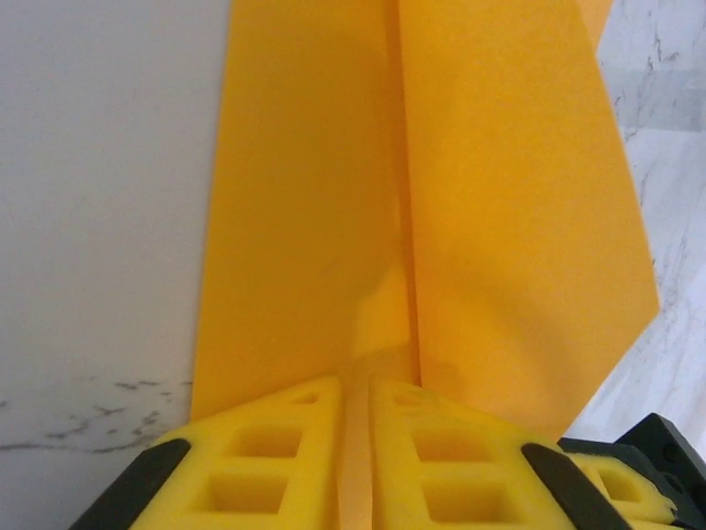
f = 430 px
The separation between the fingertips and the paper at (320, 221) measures 4.3cm.
